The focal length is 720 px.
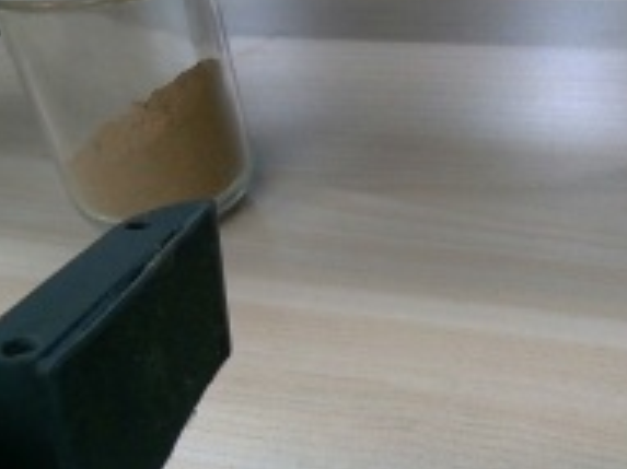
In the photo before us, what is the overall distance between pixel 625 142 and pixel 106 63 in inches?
8.20

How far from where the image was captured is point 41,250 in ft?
0.965

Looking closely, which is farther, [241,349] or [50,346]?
[241,349]

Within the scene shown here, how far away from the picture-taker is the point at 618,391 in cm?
18.8

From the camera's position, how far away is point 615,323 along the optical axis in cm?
20.9

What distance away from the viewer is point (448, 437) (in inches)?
7.41

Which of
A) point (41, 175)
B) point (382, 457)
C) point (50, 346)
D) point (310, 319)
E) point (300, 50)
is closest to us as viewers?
point (50, 346)

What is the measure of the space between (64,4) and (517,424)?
18.8cm

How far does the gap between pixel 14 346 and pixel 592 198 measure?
23.7 cm

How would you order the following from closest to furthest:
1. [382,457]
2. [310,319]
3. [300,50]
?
[382,457] → [310,319] → [300,50]

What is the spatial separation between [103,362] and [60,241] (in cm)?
23.6

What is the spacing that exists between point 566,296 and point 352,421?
79 millimetres

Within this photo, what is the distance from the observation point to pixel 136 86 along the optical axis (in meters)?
0.256

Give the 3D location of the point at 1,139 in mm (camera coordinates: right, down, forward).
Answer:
(-150, -48, 386)

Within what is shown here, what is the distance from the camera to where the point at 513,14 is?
444mm

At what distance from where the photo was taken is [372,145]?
327 millimetres

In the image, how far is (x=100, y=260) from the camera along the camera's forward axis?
0.084m

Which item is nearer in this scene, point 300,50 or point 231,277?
point 231,277

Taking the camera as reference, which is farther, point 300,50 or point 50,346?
point 300,50

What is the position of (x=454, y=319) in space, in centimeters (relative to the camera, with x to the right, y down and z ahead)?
(4.5, 2.7, 22.3)

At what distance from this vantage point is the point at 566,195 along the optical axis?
26.9cm

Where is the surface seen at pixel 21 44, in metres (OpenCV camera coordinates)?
(-0.094, -0.063, 0.254)

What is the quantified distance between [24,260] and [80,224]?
0.025 metres
